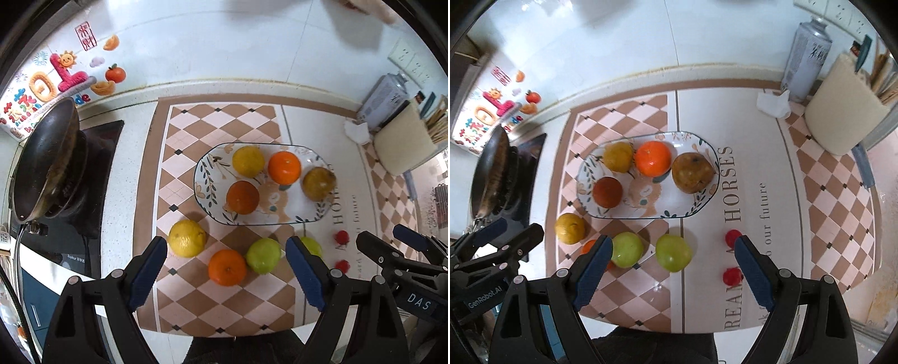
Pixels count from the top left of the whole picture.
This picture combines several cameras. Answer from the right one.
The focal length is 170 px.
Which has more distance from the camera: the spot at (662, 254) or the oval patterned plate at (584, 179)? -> The oval patterned plate at (584, 179)
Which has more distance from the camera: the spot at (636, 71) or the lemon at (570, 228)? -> The spot at (636, 71)
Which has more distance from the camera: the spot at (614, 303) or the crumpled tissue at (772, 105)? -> The crumpled tissue at (772, 105)
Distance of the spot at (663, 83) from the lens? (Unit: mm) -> 389mm
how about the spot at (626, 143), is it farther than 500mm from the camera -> No
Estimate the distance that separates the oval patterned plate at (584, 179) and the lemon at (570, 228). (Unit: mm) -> 108mm
